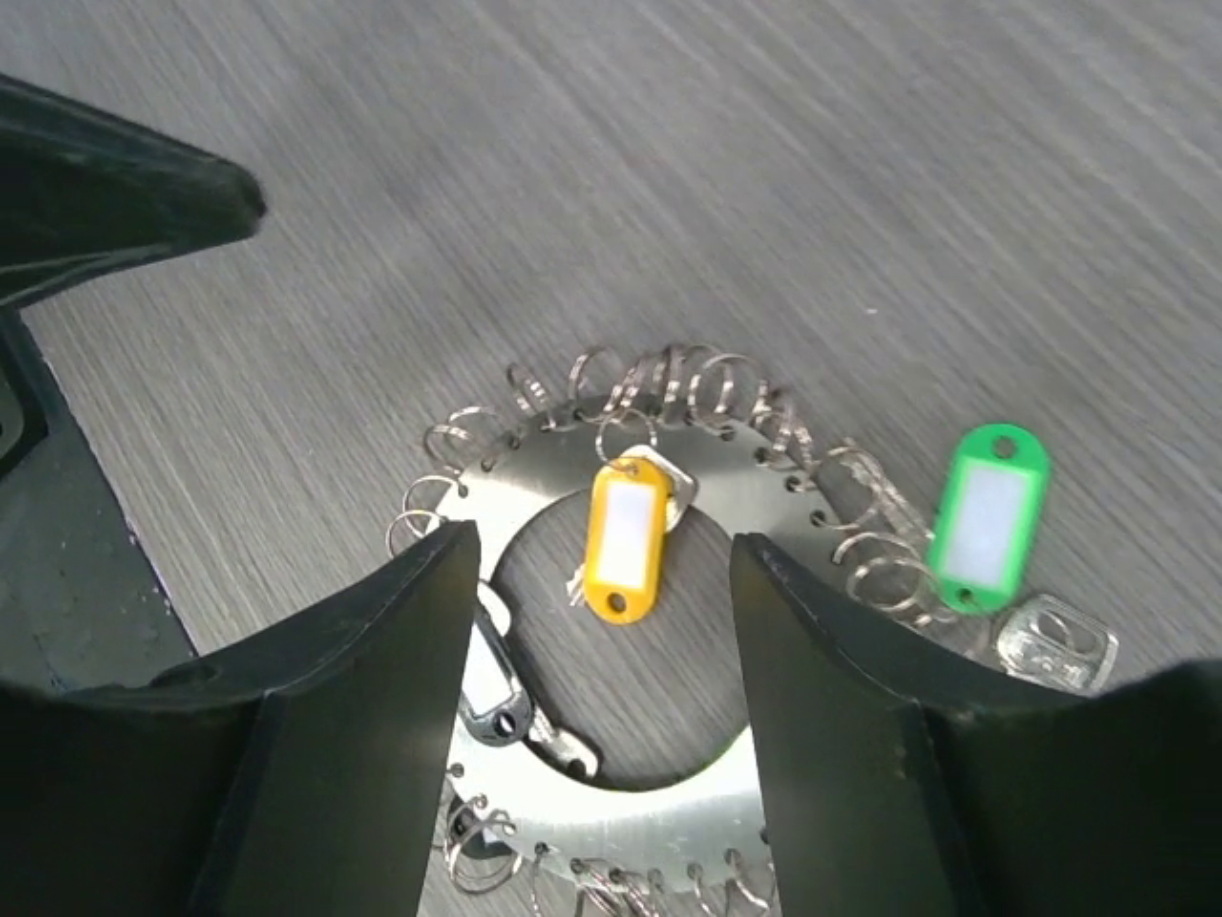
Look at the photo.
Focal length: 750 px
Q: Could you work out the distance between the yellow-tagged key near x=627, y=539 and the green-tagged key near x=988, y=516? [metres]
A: 0.093 m
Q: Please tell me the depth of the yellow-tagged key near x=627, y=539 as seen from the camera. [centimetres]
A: 21.0 cm
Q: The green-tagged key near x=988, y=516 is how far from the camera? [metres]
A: 0.184 m
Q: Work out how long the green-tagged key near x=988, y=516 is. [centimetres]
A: 4.9 cm
